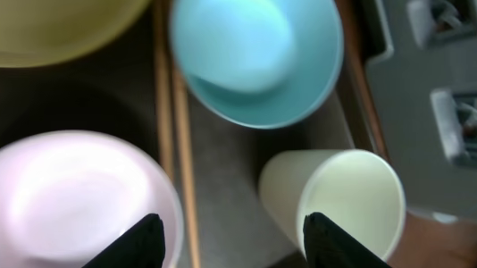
Gripper aimed at the light blue bowl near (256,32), within 0.02 m? Answer yes or no.
Answer: no
